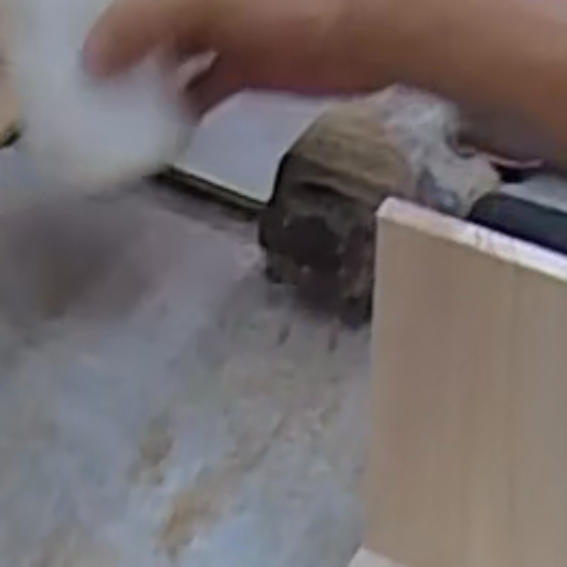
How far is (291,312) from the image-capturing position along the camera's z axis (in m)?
0.566

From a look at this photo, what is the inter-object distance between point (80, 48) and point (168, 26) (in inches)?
1.37

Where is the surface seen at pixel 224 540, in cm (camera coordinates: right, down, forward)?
(-2.1, 9.2, 48.7)

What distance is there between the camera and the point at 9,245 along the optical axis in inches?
23.80

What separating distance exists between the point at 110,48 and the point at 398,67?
3.98 inches

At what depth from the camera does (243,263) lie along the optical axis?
1.950 feet

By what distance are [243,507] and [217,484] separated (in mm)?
15

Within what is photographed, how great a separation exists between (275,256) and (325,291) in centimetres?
2.5

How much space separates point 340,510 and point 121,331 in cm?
13.4

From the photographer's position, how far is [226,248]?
607mm

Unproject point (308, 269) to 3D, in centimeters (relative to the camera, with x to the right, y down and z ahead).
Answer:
(1.0, -0.6, 54.9)

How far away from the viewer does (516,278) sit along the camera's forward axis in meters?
0.362

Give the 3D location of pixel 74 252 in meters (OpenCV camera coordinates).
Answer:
(-0.094, -0.014, 0.610)

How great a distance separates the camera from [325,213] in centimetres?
53.1

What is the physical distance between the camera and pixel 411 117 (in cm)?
55.6

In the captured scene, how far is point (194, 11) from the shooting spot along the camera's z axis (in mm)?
469

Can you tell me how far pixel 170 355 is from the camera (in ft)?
1.839

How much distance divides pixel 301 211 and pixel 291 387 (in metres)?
0.071
